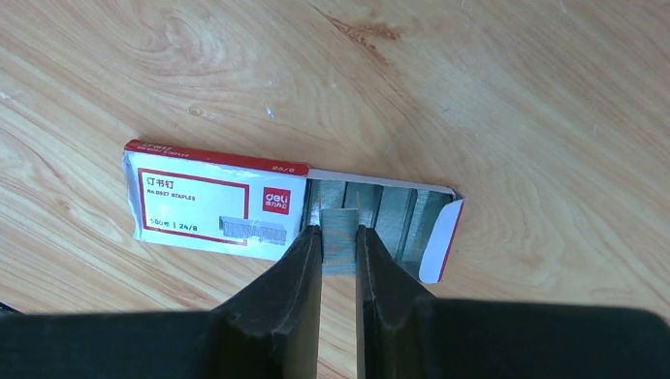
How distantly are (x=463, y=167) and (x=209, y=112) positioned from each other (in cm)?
9.6

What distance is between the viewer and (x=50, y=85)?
0.503 feet

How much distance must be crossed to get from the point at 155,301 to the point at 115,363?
0.594ft

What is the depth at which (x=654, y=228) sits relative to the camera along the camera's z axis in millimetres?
159

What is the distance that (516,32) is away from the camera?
0.133 m

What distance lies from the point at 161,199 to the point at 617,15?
16.7cm

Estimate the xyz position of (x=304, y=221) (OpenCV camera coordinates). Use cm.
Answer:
(-1.2, 1.2, 16.0)

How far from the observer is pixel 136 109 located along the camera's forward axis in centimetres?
15.5

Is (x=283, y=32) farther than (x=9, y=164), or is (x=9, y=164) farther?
(x=9, y=164)

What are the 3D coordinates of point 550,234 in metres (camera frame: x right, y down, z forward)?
(0.085, 0.018, 0.163)

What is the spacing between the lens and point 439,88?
0.468 ft

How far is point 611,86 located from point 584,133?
0.67 inches

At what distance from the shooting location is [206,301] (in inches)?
7.58

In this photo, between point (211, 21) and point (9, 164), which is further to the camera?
point (9, 164)

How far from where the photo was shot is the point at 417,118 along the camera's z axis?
14.8 cm

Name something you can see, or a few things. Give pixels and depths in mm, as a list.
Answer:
- red-and-white staple box (215, 203): 156 mm

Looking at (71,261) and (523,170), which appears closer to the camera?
(523,170)

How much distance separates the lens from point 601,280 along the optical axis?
0.171 m
